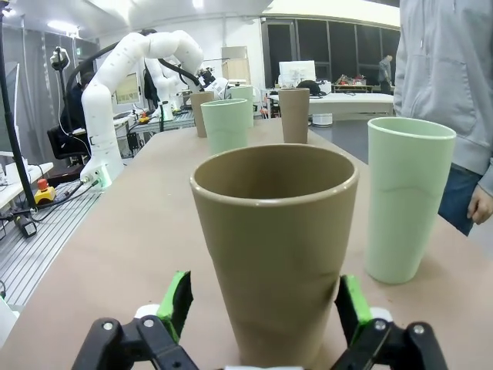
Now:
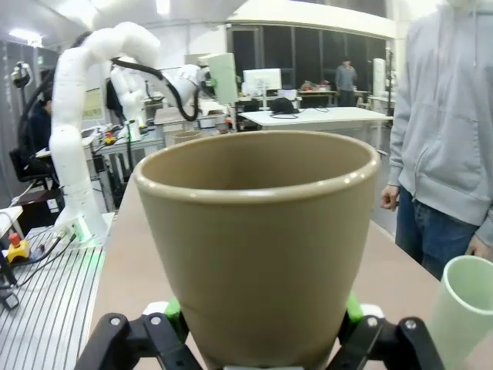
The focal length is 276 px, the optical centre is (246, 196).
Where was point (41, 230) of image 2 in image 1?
[69, 183]
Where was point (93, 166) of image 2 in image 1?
[127, 143]
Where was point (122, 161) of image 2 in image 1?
hidden
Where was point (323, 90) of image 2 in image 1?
[358, 84]
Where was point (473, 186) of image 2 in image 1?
[468, 129]
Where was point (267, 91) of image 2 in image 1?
[302, 83]
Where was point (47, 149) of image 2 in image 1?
[83, 128]
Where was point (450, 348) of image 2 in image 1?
[390, 202]
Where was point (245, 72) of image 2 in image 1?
[280, 63]
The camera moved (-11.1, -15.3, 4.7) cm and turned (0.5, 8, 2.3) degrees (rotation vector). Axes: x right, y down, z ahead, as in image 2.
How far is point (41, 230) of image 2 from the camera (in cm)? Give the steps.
Same point in image 1: (69, 183)
Lens distortion: too large to triangulate
Depth by eye ~ 92.8 cm
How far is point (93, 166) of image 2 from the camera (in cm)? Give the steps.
Same point in image 1: (127, 143)
Lens distortion: too large to triangulate
Depth by eye ~ 225.2 cm
